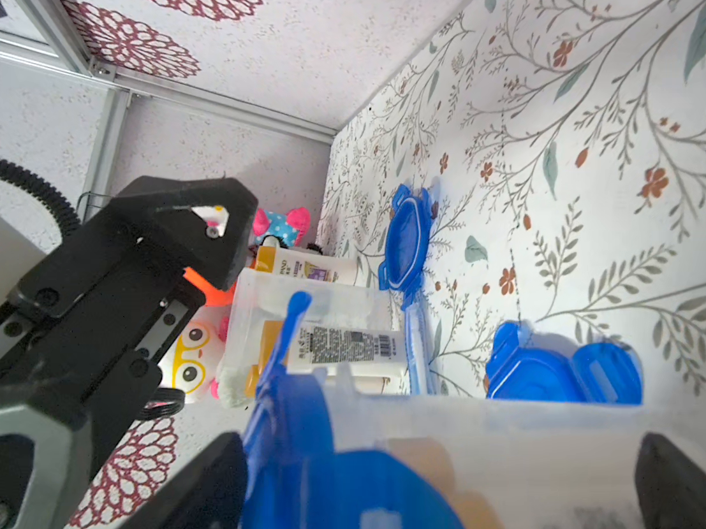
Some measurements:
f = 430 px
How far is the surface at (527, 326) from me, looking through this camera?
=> The surface at (527, 326) sits about 23.3 cm away.
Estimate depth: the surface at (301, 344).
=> It's 35.8 cm away.
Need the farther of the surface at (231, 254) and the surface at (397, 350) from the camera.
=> The surface at (397, 350).
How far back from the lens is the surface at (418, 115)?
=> It's about 43.8 cm away.
